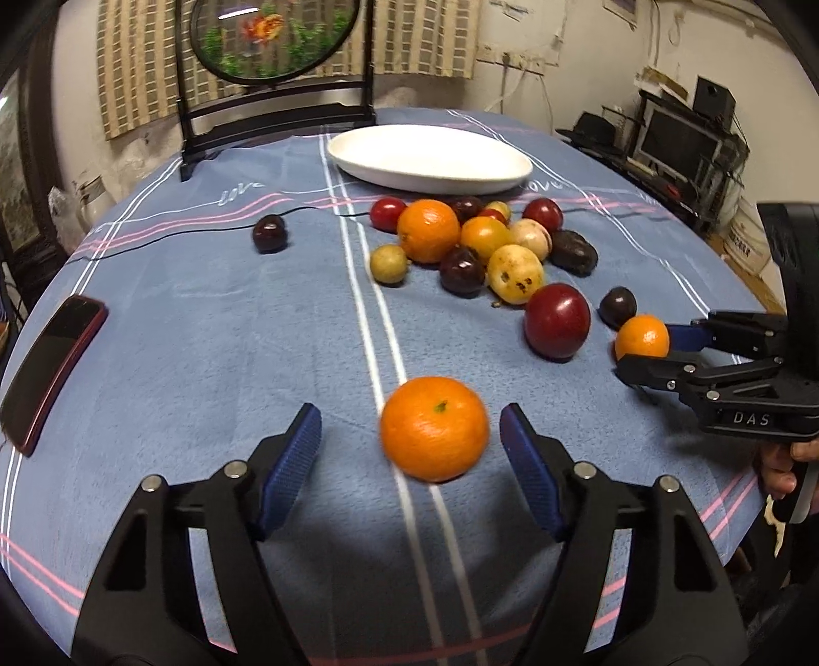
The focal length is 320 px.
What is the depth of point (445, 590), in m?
0.083
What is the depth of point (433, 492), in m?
0.116
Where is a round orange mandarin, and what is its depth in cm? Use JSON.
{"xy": [434, 428], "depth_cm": 10.9}
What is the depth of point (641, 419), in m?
0.139
